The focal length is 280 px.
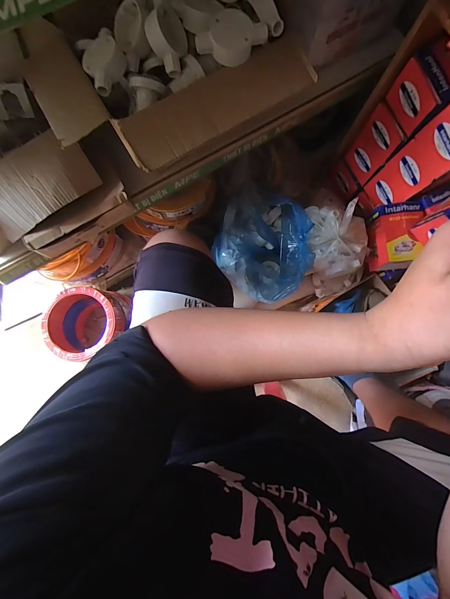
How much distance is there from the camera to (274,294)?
836 millimetres

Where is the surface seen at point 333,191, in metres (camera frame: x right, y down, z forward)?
(0.378, -0.378, 0.986)

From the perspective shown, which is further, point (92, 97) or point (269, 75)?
point (92, 97)

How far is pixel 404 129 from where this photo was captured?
0.690 m

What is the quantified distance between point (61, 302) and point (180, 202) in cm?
42.1

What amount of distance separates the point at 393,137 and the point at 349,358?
30.35 inches

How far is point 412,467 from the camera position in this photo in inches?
18.14

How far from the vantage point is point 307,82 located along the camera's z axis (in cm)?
45.0

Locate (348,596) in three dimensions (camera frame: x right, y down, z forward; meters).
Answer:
(0.097, 0.235, 0.222)

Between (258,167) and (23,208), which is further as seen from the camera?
(258,167)

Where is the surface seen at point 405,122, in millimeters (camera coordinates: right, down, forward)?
(433, -427, 678)

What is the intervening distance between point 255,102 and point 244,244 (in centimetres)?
39.6

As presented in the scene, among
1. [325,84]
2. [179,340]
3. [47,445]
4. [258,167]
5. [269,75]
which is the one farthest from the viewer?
[258,167]

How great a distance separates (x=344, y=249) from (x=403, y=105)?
1.169 ft

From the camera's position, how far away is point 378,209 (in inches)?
31.87

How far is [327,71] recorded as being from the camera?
26.06 inches

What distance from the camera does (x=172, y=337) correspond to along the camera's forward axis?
0.274m

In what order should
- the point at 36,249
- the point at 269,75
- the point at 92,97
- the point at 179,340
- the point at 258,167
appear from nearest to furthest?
the point at 179,340
the point at 269,75
the point at 92,97
the point at 36,249
the point at 258,167

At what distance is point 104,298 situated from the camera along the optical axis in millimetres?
749

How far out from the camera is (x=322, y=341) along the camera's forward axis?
22.2cm

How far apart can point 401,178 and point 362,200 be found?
0.180m

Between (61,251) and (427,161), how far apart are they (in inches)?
34.73

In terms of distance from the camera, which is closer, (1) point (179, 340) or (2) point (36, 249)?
(1) point (179, 340)
